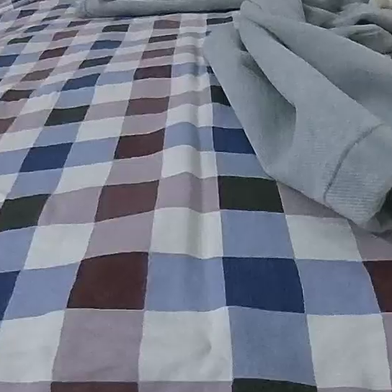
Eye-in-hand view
Is the checked bed located at (139, 325) or the crumpled grey-blue garment located at (327, 58) the nearer one? Tell me briefly.
The checked bed, it seems.
Point (135, 321) is how far from the camera? (in cm) Tell me briefly.
I'd say 13 centimetres.
Which one's further back, point (283, 125) or point (311, 204)? Tell me briefly.
Farther: point (283, 125)
